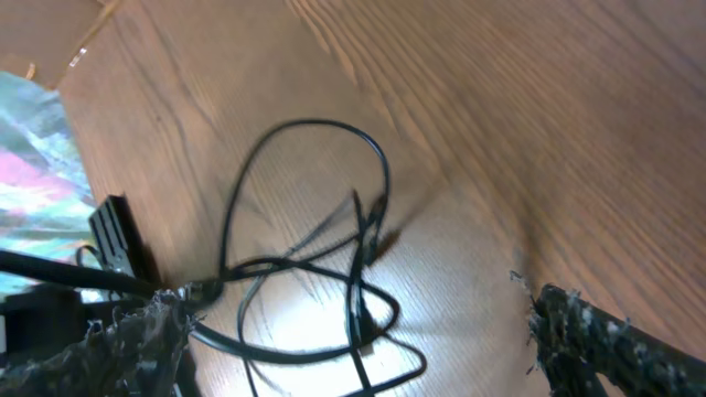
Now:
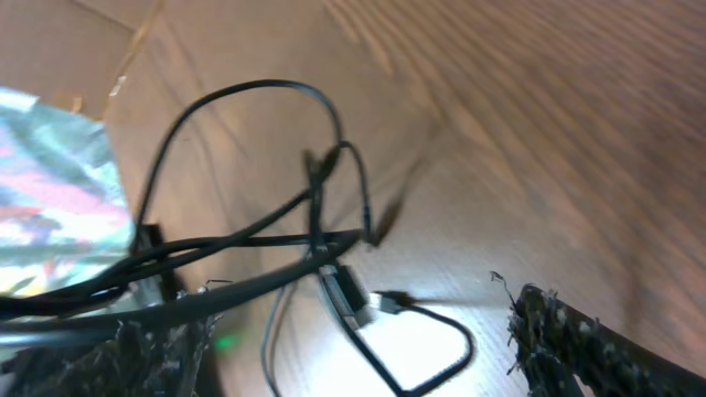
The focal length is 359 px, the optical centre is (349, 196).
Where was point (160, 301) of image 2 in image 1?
[129, 270]
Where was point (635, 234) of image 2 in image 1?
[516, 215]
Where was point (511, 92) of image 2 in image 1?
[445, 109]
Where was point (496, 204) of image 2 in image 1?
[429, 191]
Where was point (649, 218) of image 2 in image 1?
[524, 205]
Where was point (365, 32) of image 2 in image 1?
[337, 46]
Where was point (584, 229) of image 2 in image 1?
[485, 211]
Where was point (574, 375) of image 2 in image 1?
on the gripper
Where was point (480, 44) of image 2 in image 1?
[425, 70]
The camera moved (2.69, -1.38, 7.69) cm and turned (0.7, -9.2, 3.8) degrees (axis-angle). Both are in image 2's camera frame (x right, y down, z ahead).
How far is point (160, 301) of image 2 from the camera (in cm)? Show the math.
Same point in image 1: (129, 270)
Lens distortion: small
Corrected for the turn = (129, 270) rotated by (-0.7, 9.2, -3.8) degrees = (206, 280)
Shift in x = 206 - 160 = 46 px
Pixels from centre = 206 - 349 = -143 px
Depth = (focal length * move right - pixels from centre * move ahead) / shift = (359 * 2.69 - (-143) * 7.69) / 46 = (965.71 - (-1099.67)) / 46 = 2065.38 / 46 = 44.9 cm
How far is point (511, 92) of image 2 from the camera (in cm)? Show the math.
Same point in image 1: (445, 109)
Lens distortion: small
Corrected for the turn = (445, 109) rotated by (-0.7, 9.2, -3.8) degrees = (503, 100)
Shift in x = 503 - 511 = -8 px, too small to triangulate
Depth ≈ 26.7 cm
